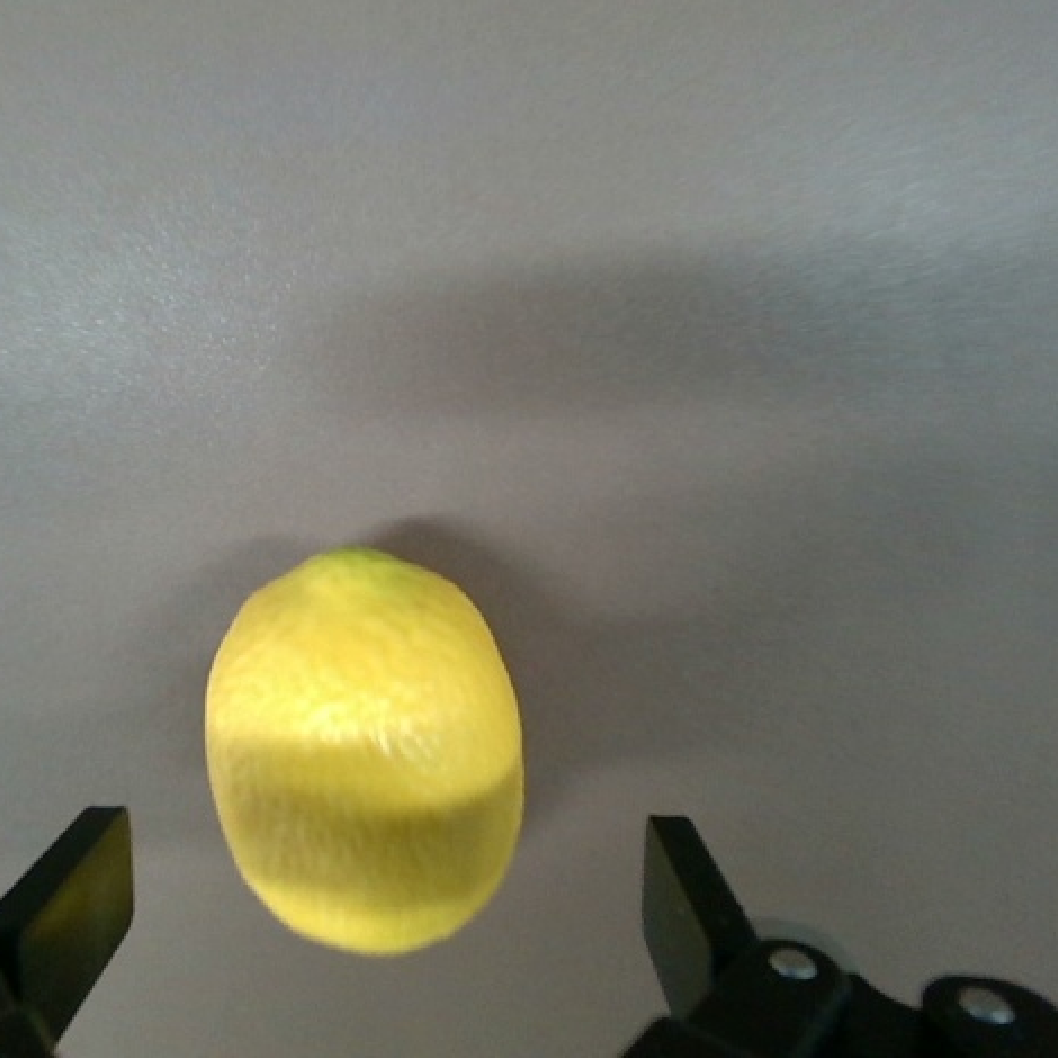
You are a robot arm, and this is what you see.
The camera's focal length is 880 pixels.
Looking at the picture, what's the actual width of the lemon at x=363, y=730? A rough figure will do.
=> That'd be about 6 cm.
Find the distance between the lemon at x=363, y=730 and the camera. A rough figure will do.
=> Roughly 15 cm from the viewpoint.
